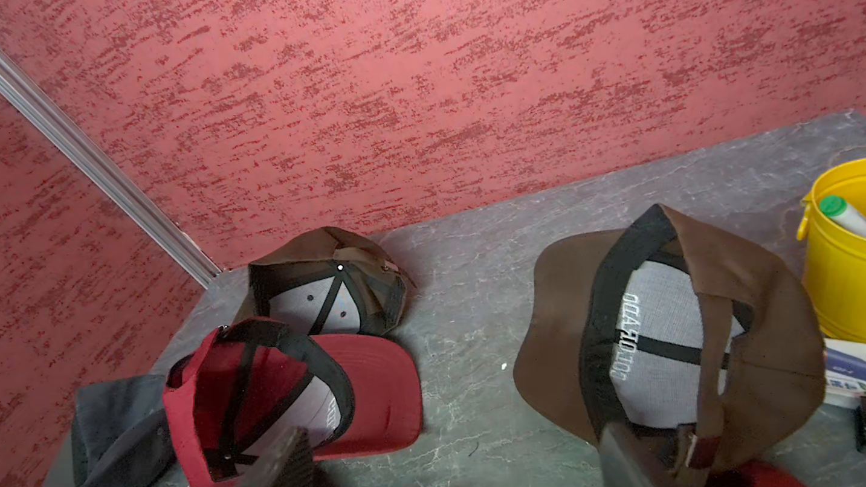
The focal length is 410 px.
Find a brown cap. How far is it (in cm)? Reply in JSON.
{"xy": [329, 283], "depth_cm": 62.8}
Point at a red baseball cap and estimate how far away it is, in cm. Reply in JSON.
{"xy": [264, 379], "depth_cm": 50.7}
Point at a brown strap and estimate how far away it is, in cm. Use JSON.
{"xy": [700, 437], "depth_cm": 22.3}
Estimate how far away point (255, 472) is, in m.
0.073
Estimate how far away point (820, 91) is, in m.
0.497
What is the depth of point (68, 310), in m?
0.685
